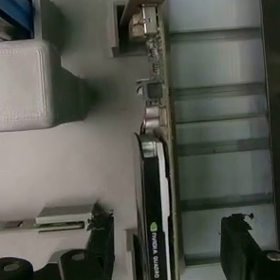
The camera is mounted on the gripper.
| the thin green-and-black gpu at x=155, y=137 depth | 19.0 centimeters |
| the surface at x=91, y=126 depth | 26.0 centimeters |
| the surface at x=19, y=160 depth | 26.0 centimeters |
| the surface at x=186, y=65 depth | 26.2 centimeters |
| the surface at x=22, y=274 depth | 9.6 centimeters |
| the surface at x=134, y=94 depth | 25.9 centimeters |
